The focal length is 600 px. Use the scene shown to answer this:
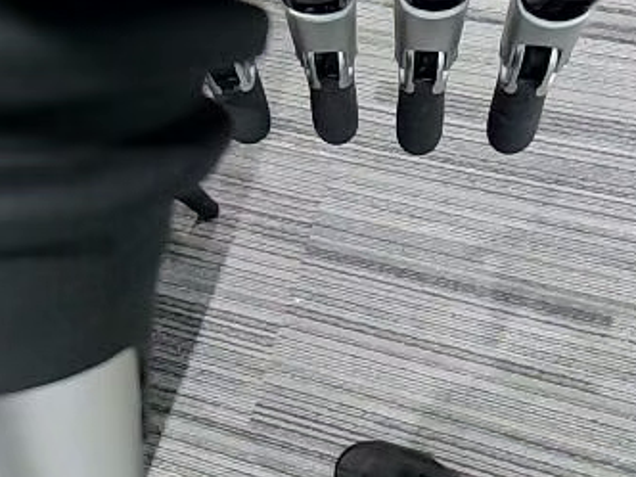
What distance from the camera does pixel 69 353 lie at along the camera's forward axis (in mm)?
77

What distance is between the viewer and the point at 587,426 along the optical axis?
53.3 centimetres

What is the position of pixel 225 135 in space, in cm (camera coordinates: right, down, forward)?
(-1.2, -1.3, 8.0)

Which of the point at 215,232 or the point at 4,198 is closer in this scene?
the point at 4,198

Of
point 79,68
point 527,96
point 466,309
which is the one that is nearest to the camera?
point 79,68

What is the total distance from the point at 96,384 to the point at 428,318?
0.54 metres

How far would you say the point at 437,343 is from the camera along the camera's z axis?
592 millimetres

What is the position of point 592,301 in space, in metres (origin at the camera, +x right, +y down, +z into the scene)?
(0.271, 0.062, 0.571)

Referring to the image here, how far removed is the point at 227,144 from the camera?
0.265 ft

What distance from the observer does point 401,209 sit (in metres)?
0.65

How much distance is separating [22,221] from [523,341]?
56.8 cm

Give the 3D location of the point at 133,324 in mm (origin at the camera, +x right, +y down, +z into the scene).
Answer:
(-24, 12, 82)

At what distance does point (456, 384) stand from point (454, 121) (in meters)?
0.29

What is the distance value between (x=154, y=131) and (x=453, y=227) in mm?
586

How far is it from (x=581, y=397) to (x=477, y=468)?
0.12 metres

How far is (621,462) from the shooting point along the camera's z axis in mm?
516

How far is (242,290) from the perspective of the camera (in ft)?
2.18

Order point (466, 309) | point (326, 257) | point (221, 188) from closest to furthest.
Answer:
point (466, 309), point (326, 257), point (221, 188)

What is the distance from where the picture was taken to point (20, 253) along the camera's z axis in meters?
0.07

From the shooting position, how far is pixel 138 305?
0.265 ft

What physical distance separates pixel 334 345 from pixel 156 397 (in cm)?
19.8

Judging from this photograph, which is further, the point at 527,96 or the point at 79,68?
the point at 527,96
